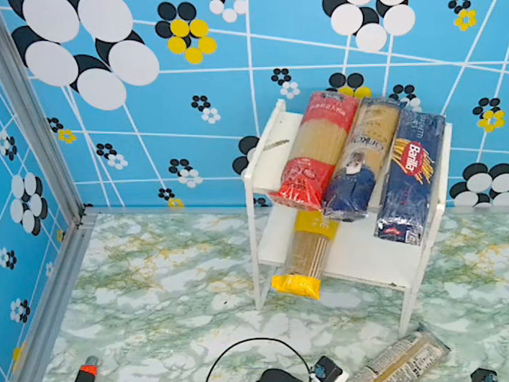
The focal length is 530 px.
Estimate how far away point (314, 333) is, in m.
1.025
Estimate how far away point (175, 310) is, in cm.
105.7
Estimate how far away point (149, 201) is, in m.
1.253
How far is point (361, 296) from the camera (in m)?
1.077
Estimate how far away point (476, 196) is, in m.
1.249
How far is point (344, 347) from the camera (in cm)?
100.3
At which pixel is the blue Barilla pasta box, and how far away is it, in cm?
(415, 149), 78.9 cm
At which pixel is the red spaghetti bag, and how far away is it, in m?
(305, 181), 0.741 m
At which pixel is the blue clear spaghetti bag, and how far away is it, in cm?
(366, 147), 80.8 cm
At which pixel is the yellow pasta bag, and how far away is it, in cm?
(315, 234), 92.5 cm
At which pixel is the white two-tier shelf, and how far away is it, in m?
(351, 257), 0.924 m
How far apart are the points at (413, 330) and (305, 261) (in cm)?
27.7
